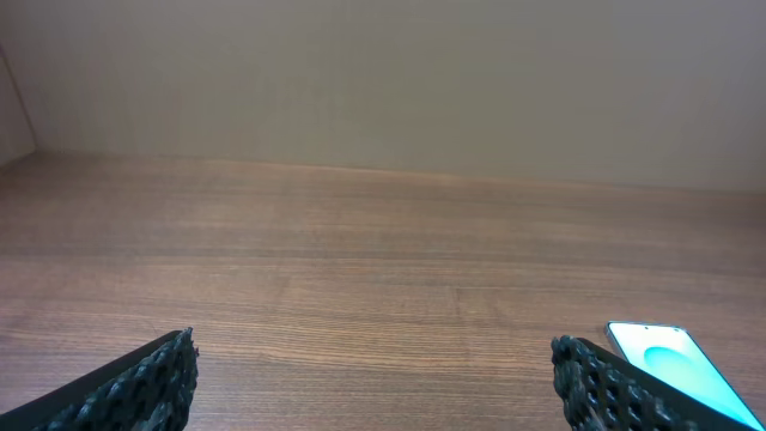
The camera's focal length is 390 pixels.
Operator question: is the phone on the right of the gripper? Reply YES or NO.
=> YES
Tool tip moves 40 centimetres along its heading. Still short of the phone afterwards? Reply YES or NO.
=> NO
